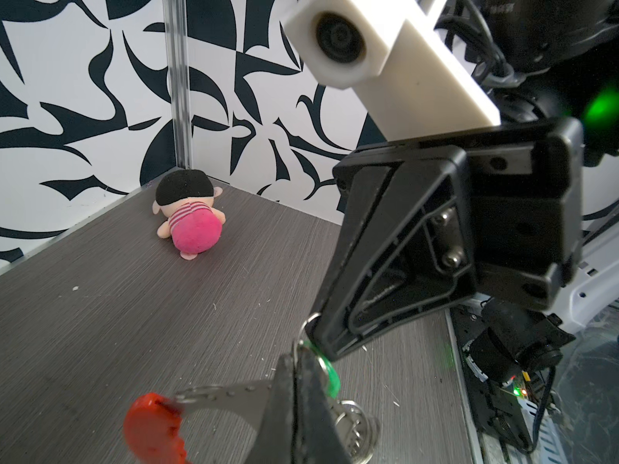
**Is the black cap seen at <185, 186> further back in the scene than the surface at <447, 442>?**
Yes

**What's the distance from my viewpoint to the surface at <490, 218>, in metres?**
Approximately 0.114 metres

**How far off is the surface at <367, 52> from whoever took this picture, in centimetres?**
Approximately 8.7 centimetres

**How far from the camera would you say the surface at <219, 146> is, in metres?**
Approximately 0.718 metres

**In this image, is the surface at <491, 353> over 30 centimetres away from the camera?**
Yes

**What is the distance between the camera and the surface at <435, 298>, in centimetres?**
Approximately 12.0 centimetres

